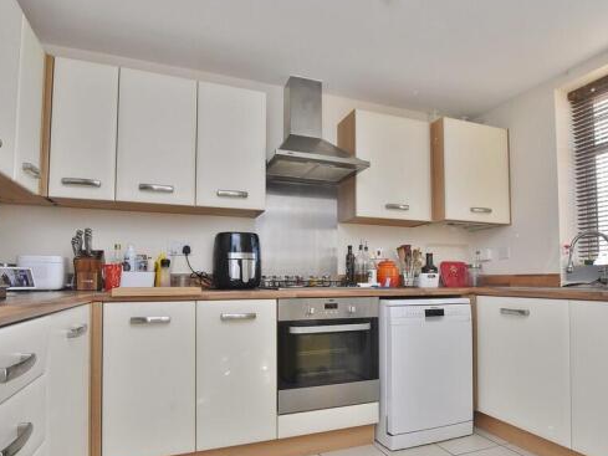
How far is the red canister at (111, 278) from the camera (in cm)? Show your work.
Edges: (110, 262), (110, 290)
Physical size ~ 14.6 cm
Size in pixels = 290 - 262 = 28 px
Focal length ~ 340 px
Distance = focal length * physical size / size in pixels = 340 * 14.6 / 28 = 177.3 cm
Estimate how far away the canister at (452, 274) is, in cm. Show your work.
Edges: (439, 274), (469, 274)
Physical size ~ 23.5 cm
Size in pixels = 469 - 439 = 30 px
Distance = focal length * physical size / size in pixels = 340 * 23.5 / 30 = 266.3 cm
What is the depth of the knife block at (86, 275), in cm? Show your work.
Edges: (86, 254), (86, 291)
Physical size ~ 19.5 cm
Size in pixels = 291 - 254 = 37 px
Distance = focal length * physical size / size in pixels = 340 * 19.5 / 37 = 179.2 cm
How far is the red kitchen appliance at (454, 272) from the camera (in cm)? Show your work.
Edges: (439, 273), (469, 273)
Physical size ~ 23.6 cm
Size in pixels = 469 - 439 = 30 px
Distance = focal length * physical size / size in pixels = 340 * 23.6 / 30 = 267.5 cm
